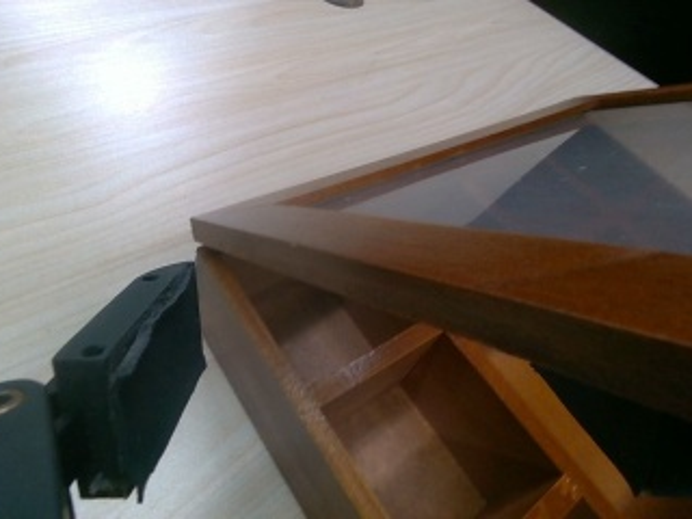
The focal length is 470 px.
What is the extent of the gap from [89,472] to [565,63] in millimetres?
534

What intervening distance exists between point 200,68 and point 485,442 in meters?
0.285

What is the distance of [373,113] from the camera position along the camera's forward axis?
335mm

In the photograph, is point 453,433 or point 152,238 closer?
point 453,433

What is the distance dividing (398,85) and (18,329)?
30.2 cm

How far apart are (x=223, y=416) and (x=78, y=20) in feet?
0.959

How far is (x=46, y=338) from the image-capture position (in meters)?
0.182

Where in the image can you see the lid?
(533, 269)

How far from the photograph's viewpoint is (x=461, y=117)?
0.362m

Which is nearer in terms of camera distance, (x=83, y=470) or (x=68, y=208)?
(x=83, y=470)

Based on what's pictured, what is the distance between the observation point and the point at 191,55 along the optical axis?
0.320 metres

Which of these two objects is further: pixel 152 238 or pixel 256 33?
pixel 256 33

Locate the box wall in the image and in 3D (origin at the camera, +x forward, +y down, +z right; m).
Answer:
(264, 366), at (0.130, 0.030, -0.023)

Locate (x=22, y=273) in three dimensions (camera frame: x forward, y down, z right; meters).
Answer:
(0.194, 0.006, -0.140)

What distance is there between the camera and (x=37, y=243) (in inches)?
8.07

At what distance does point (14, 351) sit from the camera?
0.175 m

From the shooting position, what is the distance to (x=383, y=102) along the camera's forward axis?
1.137 ft

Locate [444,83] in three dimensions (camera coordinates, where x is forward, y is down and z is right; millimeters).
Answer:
(387, -144, 80)

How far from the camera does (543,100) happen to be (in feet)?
1.364
